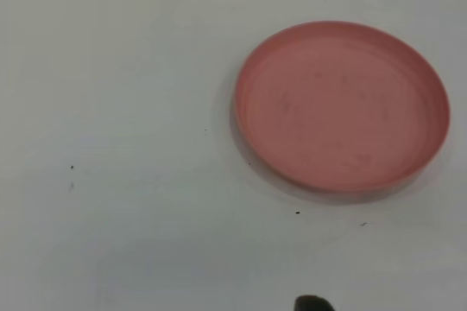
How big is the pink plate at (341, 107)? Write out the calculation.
Actual span ≈ 19.9 cm
Edges: (236, 92), (448, 122)
Span in the image = √((448 − 236)² + (122 − 92)²) = 214 px
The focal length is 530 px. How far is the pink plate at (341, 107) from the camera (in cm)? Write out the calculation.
Depth = focal length × actual span ÷ span in the image = 530 × 19.9 ÷ 214 = 49.3 cm
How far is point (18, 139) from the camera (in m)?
0.514
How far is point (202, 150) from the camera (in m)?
0.505
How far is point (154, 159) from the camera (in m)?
0.501
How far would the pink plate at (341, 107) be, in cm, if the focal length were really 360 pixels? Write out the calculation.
Depth = focal length × actual span ÷ span in the image = 360 × 19.9 ÷ 214 = 33.5 cm
